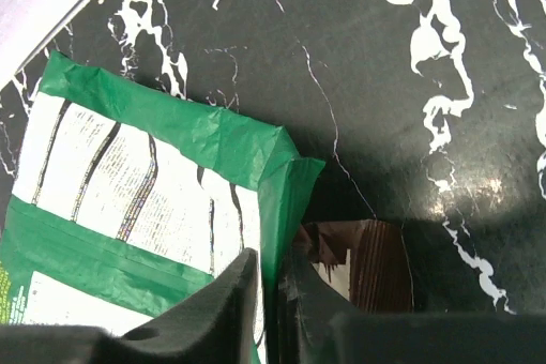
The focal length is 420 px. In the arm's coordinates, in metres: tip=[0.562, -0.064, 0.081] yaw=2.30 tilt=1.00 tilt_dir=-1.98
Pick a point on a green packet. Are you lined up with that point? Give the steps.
Green packet: at (142, 205)
Where the gripper would land if lowered straight down: (307, 247)
Gap right in the image ≈ -0.095 m
Gap up in the image ≈ 0.017 m
Image right, in the arm's axes = (cos(yaw), sin(yaw)) = (cos(2.30), sin(2.30)) = (-0.666, 0.746)
Image up, in the arm's axes = (-sin(yaw), cos(yaw)) = (-0.746, -0.666)
Move = gap right × image right + gap up × image up = -0.095 × (-0.666, 0.746) + 0.017 × (-0.746, -0.666) = (0.051, -0.082) m
Target = tip + move = (0.562, -0.064) + (0.051, -0.082) = (0.613, -0.146) m
Length of the move = √(0.051² + (-0.082)²) = 0.097 m
Lined up (within 0.02 m)? 0.097 ≥ 0.02, so no
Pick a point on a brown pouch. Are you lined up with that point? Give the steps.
Brown pouch: at (361, 269)
Where the gripper would land if lowered straight down: (307, 247)
Gap right in the image ≈ 0.022 m
Gap up in the image ≈ -0.007 m
Image right, in the arm's axes = (cos(yaw), sin(yaw)) = (cos(2.30), sin(2.30)) = (-0.666, 0.746)
Image up, in the arm's axes = (-sin(yaw), cos(yaw)) = (-0.746, -0.666)
Move = gap right × image right + gap up × image up = 0.022 × (-0.666, 0.746) + (-0.007) × (-0.746, -0.666) = (-0.009, 0.021) m
Target = tip + move = (0.562, -0.064) + (-0.009, 0.021) = (0.553, -0.043) m
Length of the move = √((-0.009)² + 0.021²) = 0.023 m
Lined up (within 0.02 m)? 0.023 ≥ 0.02, so no
